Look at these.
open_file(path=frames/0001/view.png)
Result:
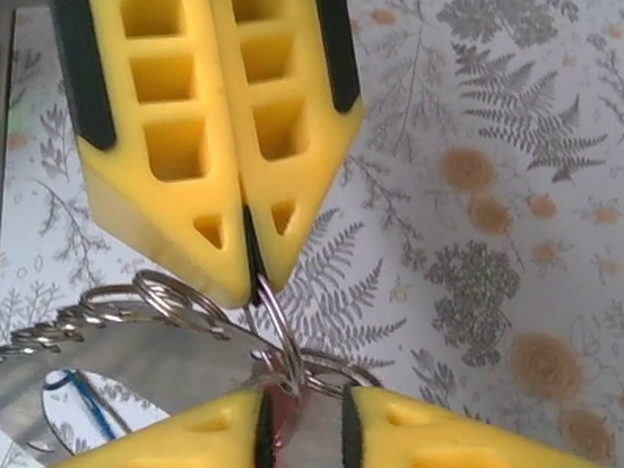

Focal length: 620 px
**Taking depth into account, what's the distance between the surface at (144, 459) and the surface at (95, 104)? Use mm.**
54 millimetres

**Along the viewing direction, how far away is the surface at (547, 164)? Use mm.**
450 millimetres

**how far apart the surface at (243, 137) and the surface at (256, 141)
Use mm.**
2 millimetres

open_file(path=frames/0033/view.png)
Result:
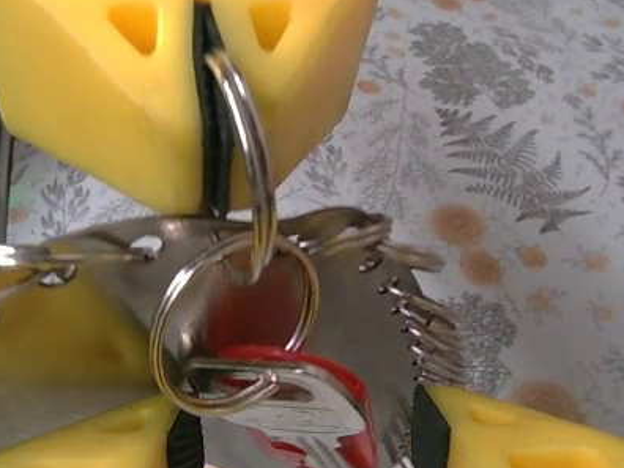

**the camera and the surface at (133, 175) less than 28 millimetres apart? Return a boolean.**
false

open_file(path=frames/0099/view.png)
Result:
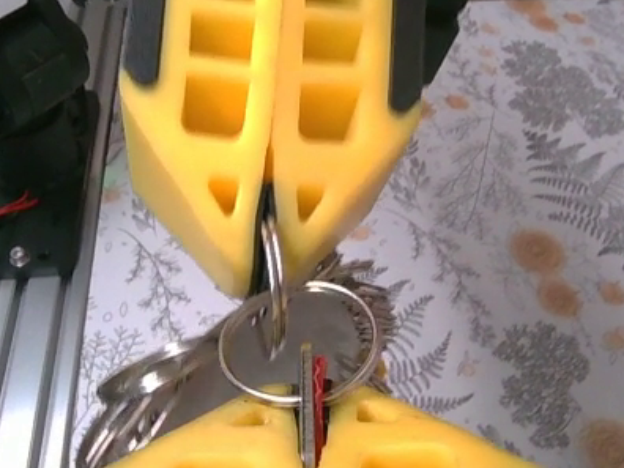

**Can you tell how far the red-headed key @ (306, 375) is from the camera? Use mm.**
88 millimetres

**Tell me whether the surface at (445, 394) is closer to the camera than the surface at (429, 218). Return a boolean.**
true

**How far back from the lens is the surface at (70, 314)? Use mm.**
411 millimetres

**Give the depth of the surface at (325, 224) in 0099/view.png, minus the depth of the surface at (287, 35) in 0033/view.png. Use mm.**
37 millimetres

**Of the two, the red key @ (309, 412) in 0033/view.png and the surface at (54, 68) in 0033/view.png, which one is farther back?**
the red key @ (309, 412) in 0033/view.png

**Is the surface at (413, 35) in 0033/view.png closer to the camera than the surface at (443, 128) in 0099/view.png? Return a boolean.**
false

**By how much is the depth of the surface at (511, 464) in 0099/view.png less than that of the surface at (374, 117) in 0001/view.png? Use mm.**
397 millimetres

